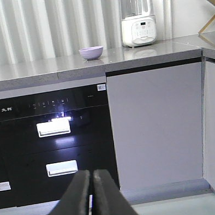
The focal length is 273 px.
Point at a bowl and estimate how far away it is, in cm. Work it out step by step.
Pixel: (91, 53)
Opposite edges: (80, 55), (103, 51)
Apparent size = sqrt((103 - 80)^2 + (55 - 51)^2) = 23 px
Actual size: about 11.9 cm
Distance from the camera = focal length * actual size / apparent size = 273 * 11.9 / 23 = 141.2 cm
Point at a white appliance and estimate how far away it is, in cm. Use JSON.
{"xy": [138, 24], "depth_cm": 163.3}
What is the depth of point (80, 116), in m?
1.386
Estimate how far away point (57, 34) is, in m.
1.880
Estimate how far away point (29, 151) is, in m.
1.442
